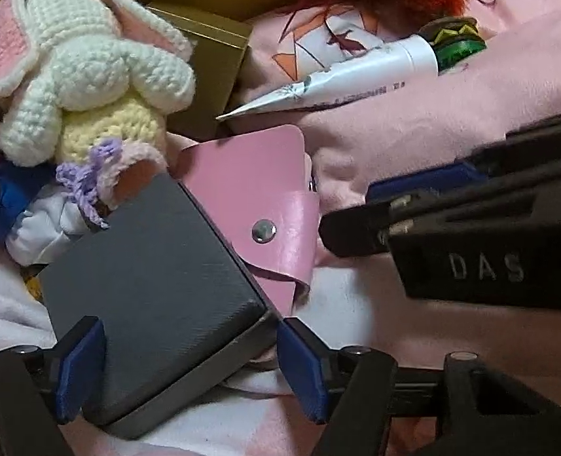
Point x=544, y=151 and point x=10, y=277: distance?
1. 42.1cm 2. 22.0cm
2.
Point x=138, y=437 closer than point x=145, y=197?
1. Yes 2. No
1.
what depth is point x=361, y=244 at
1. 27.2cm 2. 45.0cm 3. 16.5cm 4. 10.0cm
3.
